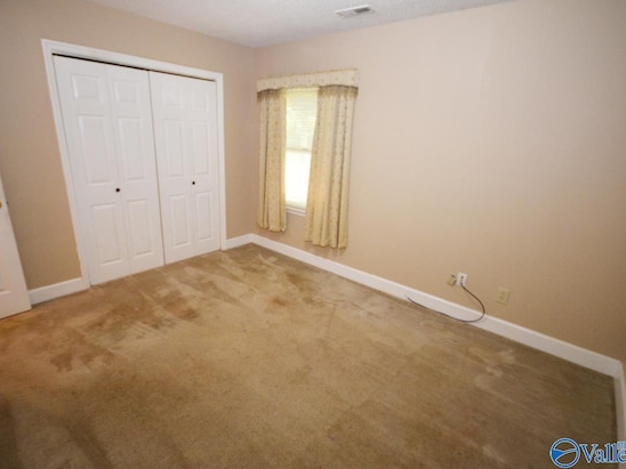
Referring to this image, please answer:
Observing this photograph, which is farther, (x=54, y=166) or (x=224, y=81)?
(x=224, y=81)

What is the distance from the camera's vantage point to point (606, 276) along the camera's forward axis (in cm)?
220

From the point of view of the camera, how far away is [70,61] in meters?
2.43

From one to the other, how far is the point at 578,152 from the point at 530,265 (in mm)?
839

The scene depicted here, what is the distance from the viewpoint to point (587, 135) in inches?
83.1

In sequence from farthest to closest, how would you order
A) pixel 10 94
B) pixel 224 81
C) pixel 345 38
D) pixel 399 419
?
pixel 224 81, pixel 345 38, pixel 10 94, pixel 399 419

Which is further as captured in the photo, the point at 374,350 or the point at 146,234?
the point at 146,234

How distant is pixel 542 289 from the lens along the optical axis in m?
2.42

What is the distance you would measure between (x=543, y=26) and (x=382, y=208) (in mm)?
1696

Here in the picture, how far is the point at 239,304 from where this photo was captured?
9.14 ft

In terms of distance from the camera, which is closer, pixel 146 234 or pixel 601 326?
pixel 601 326

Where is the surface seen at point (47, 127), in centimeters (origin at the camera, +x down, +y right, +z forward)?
(-88, -218, 240)

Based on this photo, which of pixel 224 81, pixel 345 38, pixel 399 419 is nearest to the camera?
pixel 399 419

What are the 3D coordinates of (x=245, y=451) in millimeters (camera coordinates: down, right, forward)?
(1068, -340, 1496)

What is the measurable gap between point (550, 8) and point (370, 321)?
2.53 metres

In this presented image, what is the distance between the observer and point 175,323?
244 cm

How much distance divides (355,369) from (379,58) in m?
2.62

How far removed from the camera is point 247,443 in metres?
1.54

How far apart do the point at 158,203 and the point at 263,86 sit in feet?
5.98

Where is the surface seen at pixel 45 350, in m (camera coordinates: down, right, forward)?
(0.80, -1.85, 2.01)

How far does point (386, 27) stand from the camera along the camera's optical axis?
2.73 metres

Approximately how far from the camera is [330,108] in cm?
309

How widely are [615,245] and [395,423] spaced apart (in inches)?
73.0
